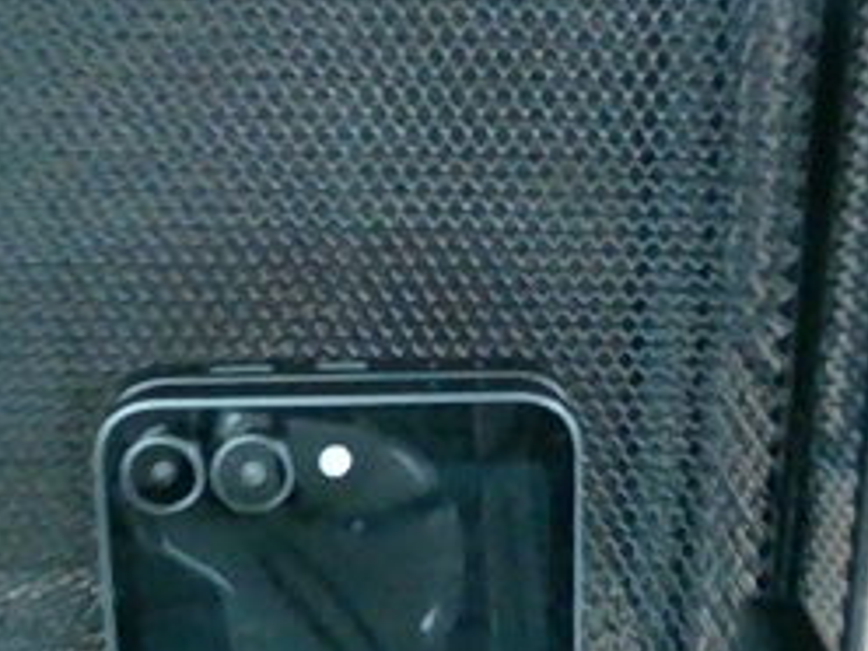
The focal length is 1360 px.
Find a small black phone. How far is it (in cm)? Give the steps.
Pixel: (337, 544)
Edge pixels: (110, 619), (575, 619)
Size in pixels = 575 - 110 = 465 px
Physical size ≈ 6.9 cm
Distance from the camera = focal length · physical size / size in pixels = 1360 · 6.9 / 465 = 20.2 cm
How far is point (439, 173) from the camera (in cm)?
32.7
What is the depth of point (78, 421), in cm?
33.8
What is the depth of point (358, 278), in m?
0.332
